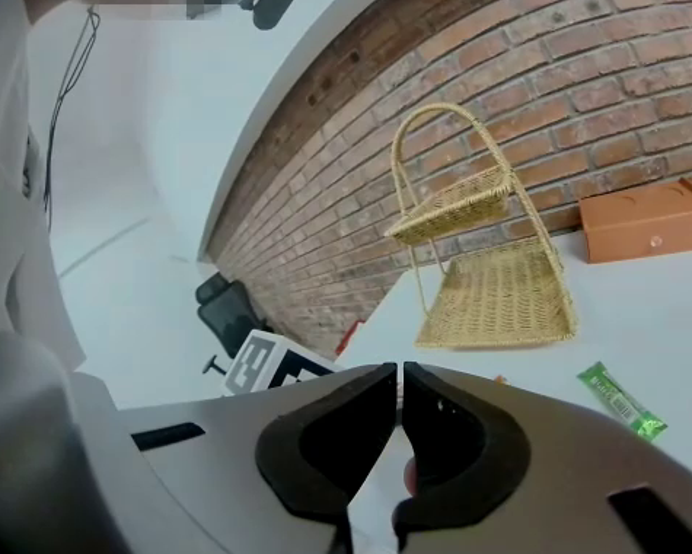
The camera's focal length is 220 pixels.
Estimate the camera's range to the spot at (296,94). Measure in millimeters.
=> 589
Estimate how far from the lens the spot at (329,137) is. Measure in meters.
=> 0.612
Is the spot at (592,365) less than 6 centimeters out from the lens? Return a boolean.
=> false
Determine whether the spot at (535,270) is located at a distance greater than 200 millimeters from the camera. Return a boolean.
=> true
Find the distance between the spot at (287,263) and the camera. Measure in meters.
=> 1.228
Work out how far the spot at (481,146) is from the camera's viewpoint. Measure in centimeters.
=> 37.0
